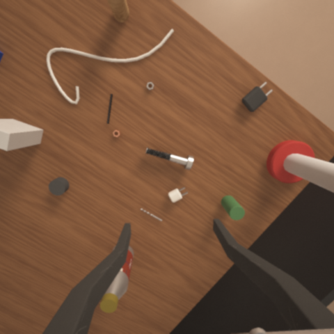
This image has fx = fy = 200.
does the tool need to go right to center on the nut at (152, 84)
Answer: no
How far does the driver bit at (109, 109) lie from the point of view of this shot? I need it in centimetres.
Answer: 40 centimeters
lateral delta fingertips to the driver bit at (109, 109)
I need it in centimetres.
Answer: left: 10 centimeters
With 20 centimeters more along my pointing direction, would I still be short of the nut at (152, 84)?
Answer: yes
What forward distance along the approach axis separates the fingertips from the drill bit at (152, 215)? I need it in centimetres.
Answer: 29 centimeters
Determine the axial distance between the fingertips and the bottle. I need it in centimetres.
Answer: 18 centimeters
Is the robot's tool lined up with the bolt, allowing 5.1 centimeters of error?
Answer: yes
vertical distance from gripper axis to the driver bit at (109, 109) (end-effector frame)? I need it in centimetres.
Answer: up: 10 centimeters
